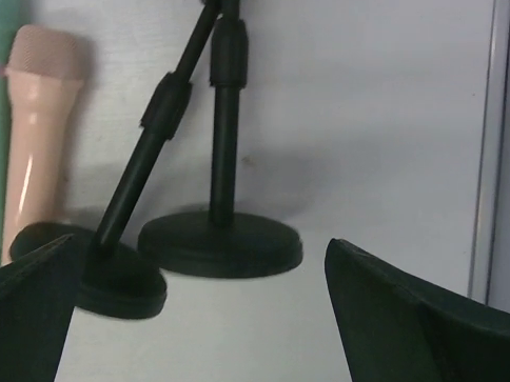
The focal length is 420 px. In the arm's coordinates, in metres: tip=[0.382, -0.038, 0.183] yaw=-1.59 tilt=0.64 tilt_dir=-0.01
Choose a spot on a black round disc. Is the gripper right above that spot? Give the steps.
Black round disc: pixel (184, 244)
Spot straight below the gripper: (207, 176)
Gap right in the picture ≈ -0.013 m
Gap up in the picture ≈ -0.033 m
Picture right, in the arm's axes = (cos(yaw), sin(yaw)) = (cos(-1.59), sin(-1.59)) = (-0.019, -1.000)
Picture up, in the arm's axes = (-sin(yaw), cos(yaw)) = (1.000, -0.019)
Move = gap right × picture right + gap up × picture up = -0.013 × (-0.019, -1.000) + (-0.033) × (1.000, -0.019) = (-0.033, 0.014) m
New position = tip + move = (0.382, -0.038) + (-0.033, 0.014) = (0.349, -0.024) m
Distance to move = √((-0.033)² + 0.014²) = 0.036 m
Lined up (within 0.02 m)? 0.036 ≥ 0.02, so no
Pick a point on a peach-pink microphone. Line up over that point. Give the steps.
Peach-pink microphone: pixel (43, 71)
Spot straight below the gripper: (207, 176)
Gap right in the picture ≈ -0.106 m
Gap up in the picture ≈ 0.066 m
Picture right, in the arm's axes = (cos(yaw), sin(yaw)) = (cos(-1.59), sin(-1.59)) = (-0.019, -1.000)
Picture up, in the arm's axes = (-sin(yaw), cos(yaw)) = (1.000, -0.019)
Move = gap right × picture right + gap up × picture up = -0.106 × (-0.019, -1.000) + 0.066 × (1.000, -0.019) = (0.068, 0.105) m
New position = tip + move = (0.382, -0.038) + (0.068, 0.105) = (0.450, 0.067) m
Distance to move = √(0.068² + 0.105²) = 0.125 m
Lined up before moving (within 0.02 m)? 0.125 ≥ 0.02, so no
